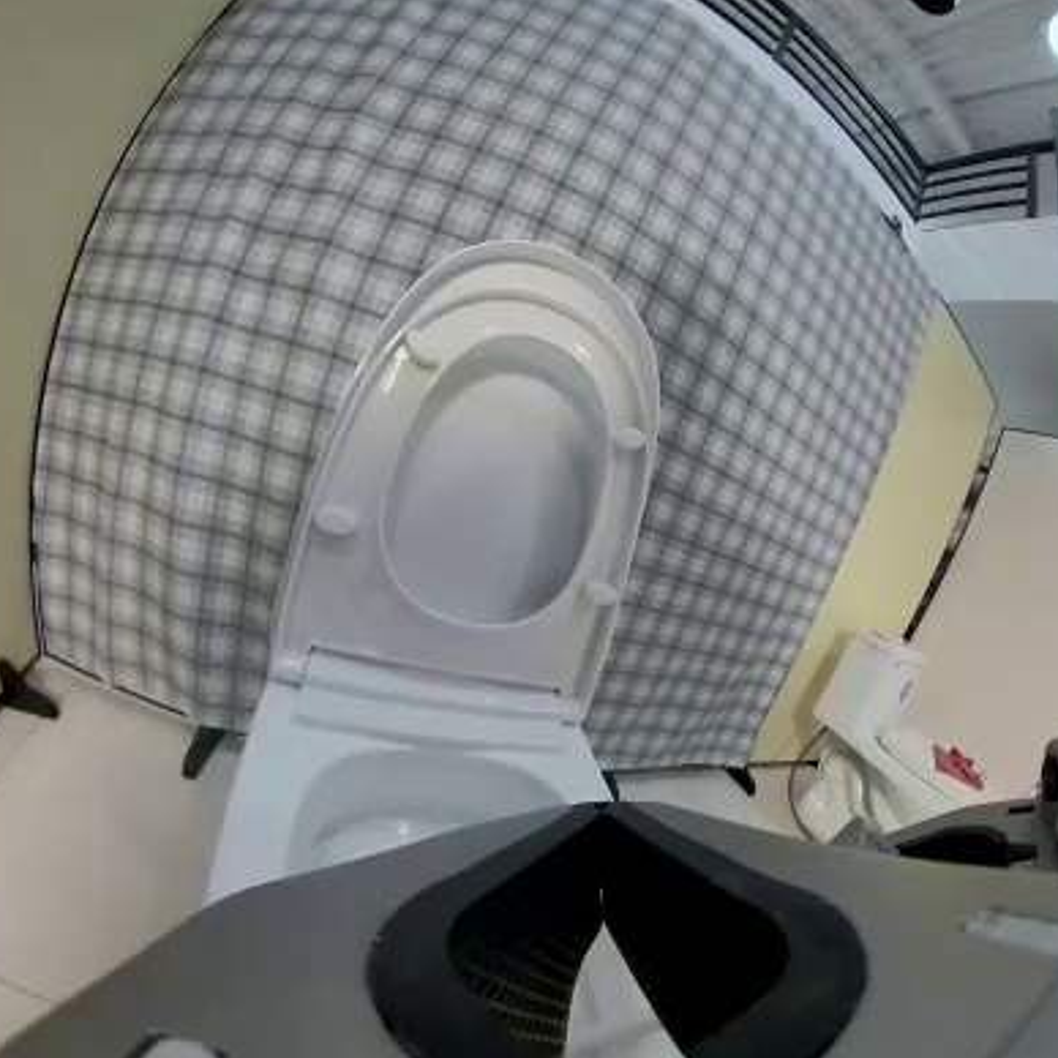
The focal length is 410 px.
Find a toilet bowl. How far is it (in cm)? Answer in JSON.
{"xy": [358, 811], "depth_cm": 36.9}
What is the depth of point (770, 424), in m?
0.830
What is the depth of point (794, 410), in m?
0.844
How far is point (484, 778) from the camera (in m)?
0.418
